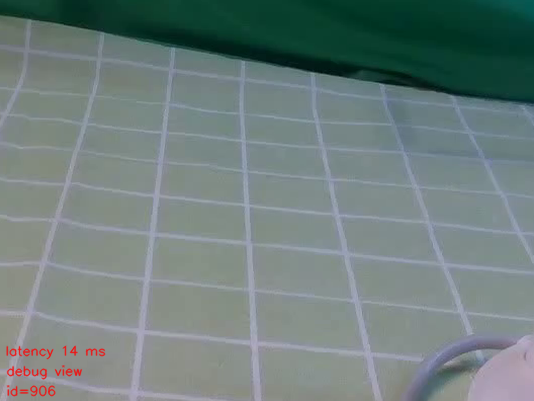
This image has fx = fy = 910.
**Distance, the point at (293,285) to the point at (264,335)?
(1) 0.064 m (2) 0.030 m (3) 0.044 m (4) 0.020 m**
(3)

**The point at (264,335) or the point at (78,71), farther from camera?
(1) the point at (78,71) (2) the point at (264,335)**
(1)

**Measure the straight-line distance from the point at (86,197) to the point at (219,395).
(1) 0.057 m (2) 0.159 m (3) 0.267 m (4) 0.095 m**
(2)

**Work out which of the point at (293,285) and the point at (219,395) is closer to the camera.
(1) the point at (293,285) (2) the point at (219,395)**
(2)

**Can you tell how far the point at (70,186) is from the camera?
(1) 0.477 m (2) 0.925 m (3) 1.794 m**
(1)

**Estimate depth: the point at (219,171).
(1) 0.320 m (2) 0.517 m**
(2)

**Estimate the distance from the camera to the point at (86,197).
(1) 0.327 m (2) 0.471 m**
(2)

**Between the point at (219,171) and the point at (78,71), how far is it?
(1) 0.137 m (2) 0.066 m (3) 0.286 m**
(1)

